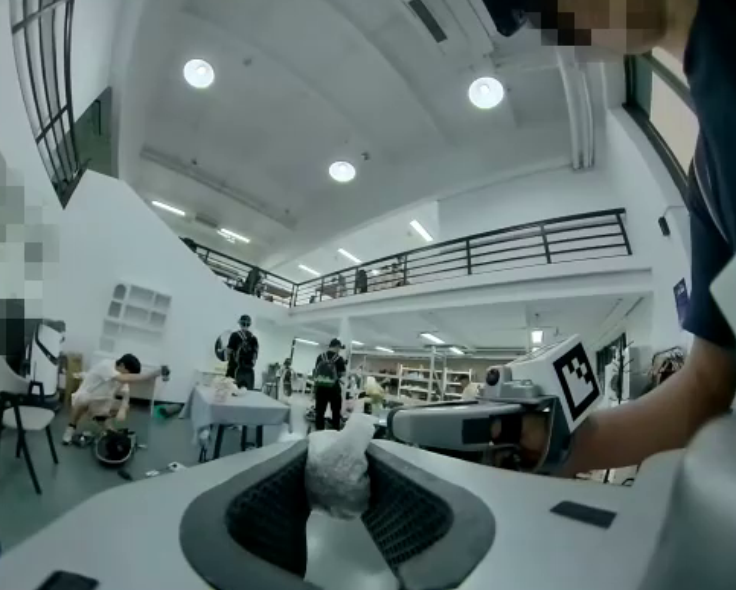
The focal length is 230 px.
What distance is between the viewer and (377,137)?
6080 millimetres

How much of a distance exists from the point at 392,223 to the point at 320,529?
9.052 metres

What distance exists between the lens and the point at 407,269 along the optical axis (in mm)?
6143

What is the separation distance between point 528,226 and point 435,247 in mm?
2211

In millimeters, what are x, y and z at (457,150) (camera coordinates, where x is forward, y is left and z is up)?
(6056, -2604, 4120)

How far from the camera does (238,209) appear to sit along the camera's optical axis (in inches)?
342.97

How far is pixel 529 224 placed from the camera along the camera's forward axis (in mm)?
4622

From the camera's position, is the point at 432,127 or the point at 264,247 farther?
the point at 264,247

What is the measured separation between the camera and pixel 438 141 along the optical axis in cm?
600.3

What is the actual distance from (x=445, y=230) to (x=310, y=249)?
6.256 m

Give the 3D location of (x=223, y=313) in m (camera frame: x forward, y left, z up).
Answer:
(4.968, 3.541, -0.378)

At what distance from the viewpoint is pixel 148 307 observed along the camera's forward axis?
333.2cm

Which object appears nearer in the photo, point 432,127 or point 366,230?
point 432,127

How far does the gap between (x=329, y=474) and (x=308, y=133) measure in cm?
769.8

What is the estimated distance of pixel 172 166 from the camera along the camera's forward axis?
6.006 meters

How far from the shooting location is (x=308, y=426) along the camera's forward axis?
15.756 feet

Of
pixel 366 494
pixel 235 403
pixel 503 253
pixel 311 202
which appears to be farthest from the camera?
pixel 311 202

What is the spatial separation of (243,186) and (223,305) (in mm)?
5212

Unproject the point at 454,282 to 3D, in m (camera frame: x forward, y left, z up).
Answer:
(4.684, -1.771, 0.269)

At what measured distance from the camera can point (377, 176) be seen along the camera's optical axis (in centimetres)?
731.9

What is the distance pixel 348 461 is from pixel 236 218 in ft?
37.037

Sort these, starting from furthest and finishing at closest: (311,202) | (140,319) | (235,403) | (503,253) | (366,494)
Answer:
(311,202)
(503,253)
(140,319)
(235,403)
(366,494)

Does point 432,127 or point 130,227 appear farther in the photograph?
point 432,127
